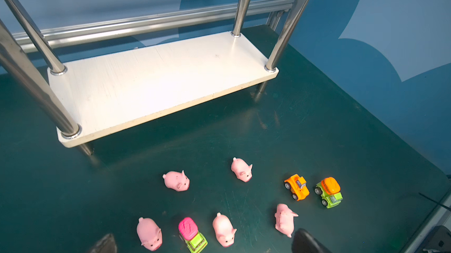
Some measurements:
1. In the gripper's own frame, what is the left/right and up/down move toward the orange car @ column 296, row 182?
Right by 18.8 cm and down by 14.0 cm.
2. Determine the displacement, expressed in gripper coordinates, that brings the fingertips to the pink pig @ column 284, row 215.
Right by 14.6 cm, down by 16.3 cm and forward by 15.7 cm.
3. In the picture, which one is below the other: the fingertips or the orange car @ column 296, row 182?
The fingertips.
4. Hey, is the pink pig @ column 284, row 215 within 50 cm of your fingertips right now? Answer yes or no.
Yes.
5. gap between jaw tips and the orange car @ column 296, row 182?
31.4 cm.
